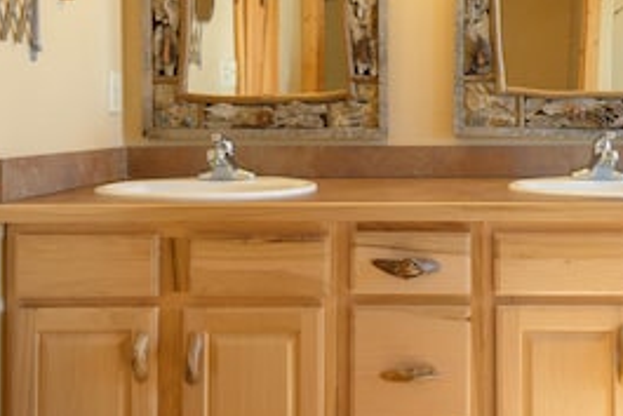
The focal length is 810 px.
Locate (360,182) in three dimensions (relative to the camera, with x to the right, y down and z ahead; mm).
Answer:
(132, -69, 2104)

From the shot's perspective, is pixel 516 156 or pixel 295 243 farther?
pixel 516 156

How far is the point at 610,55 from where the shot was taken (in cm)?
204

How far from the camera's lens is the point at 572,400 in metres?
1.57

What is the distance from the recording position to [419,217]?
5.19 ft

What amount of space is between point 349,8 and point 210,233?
812 mm

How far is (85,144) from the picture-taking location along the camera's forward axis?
2077 millimetres

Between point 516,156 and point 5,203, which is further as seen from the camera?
point 516,156

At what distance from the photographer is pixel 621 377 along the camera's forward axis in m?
1.55

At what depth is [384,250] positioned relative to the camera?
161 cm

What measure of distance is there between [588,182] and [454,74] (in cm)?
49

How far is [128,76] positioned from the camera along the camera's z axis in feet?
7.48

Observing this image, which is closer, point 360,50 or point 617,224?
point 617,224

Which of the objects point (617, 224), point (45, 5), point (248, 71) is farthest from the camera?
point (248, 71)

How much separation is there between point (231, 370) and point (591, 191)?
32.7 inches

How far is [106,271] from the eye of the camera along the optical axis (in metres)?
1.68

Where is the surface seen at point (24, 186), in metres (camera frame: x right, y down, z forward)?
(-0.57, -0.05, 1.76)

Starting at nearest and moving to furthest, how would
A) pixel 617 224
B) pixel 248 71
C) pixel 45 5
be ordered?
pixel 617 224 → pixel 45 5 → pixel 248 71

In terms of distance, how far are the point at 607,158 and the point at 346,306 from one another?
77 cm

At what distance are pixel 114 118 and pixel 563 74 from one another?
47.1 inches

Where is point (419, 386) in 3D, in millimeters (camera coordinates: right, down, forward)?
(216, 345, 1616)

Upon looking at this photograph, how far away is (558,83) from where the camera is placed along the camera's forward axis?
2.08 meters

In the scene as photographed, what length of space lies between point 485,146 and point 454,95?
161mm
